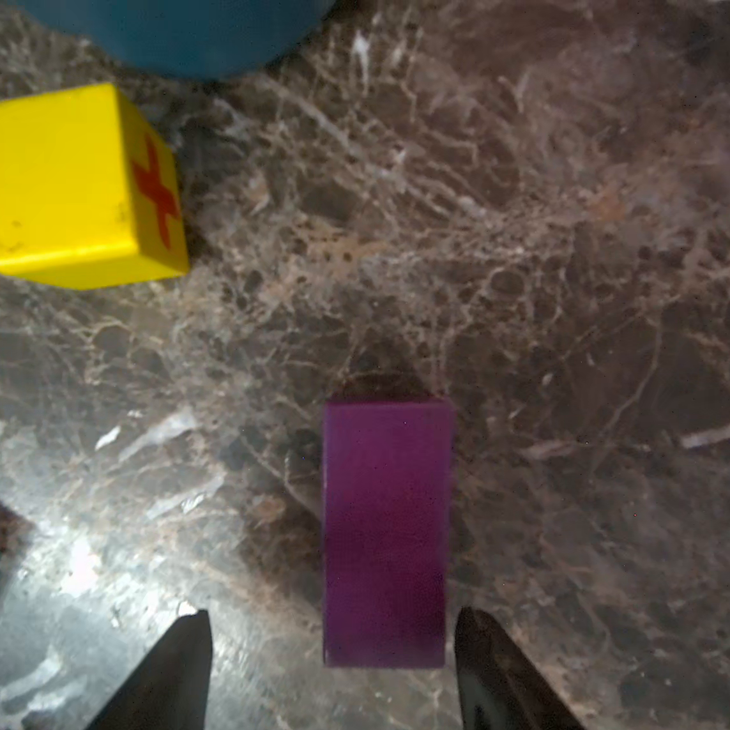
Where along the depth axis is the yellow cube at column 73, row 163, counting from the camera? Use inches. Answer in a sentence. The camera sees the yellow cube at column 73, row 163 at a depth of 3 in.
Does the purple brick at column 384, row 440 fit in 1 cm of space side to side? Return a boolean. false
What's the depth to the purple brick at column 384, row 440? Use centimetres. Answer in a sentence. The camera sees the purple brick at column 384, row 440 at a depth of 10 cm.
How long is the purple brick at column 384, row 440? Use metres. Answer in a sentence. In the real world, the longest dimension of the purple brick at column 384, row 440 is about 0.06 m.
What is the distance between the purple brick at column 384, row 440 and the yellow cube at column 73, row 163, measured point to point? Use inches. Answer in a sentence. The 3D distance between the purple brick at column 384, row 440 and the yellow cube at column 73, row 163 comes to 3 in.
